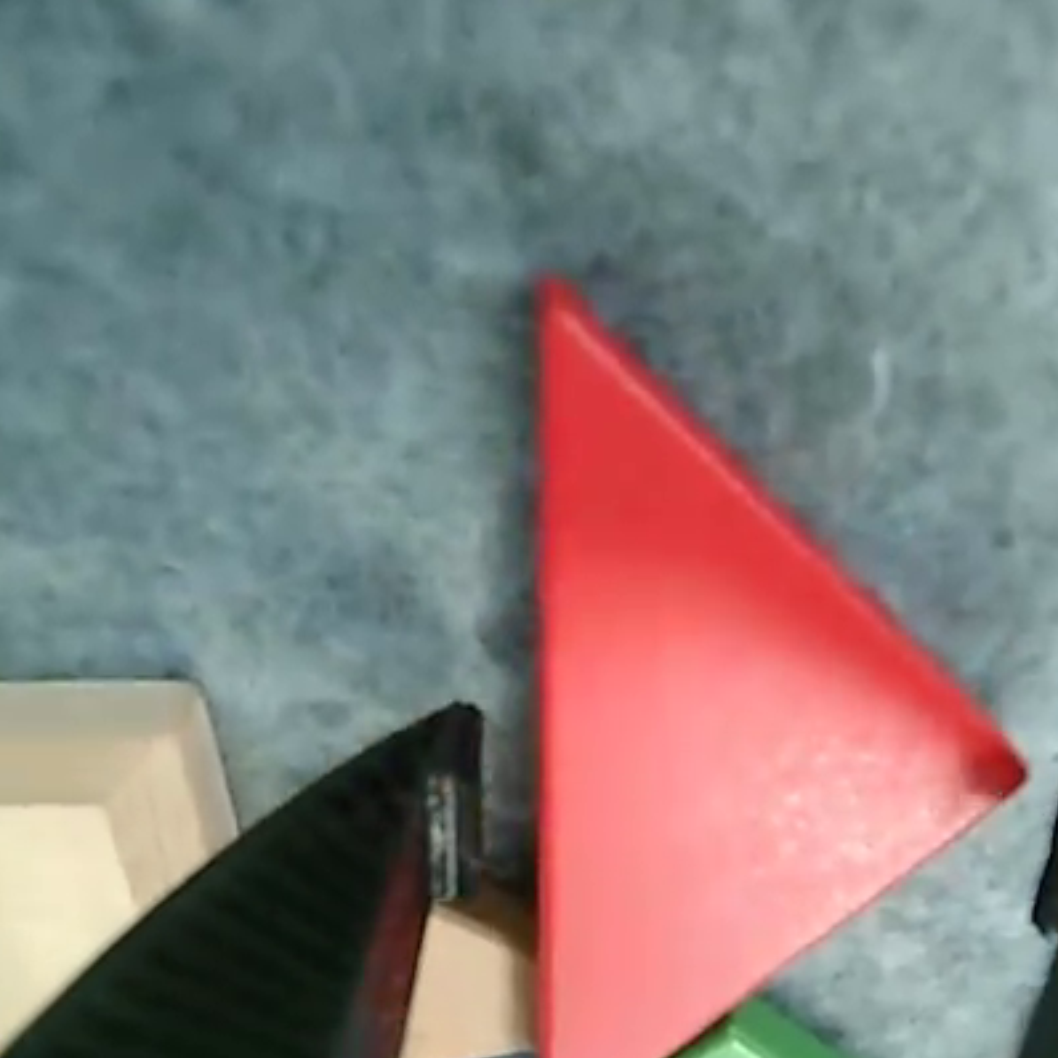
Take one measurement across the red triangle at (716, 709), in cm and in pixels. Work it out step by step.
Physical size ≈ 4.1 cm
Edges: (544, 709), (983, 711)
Size in the image = sqrt((983 - 544)^2 + (711 - 709)^2) = 439 px
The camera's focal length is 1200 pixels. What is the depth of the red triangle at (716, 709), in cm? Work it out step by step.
Distance from the camera = focal length * physical size / size in the image = 1200 * 4.1 / 439 = 11.2 cm
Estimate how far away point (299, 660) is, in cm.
12.5
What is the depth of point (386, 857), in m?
0.099
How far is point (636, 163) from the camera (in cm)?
9.8
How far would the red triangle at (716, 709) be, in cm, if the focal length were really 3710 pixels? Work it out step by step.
Distance from the camera = focal length * physical size / size in the image = 3710 * 4.1 / 439 = 34.6 cm
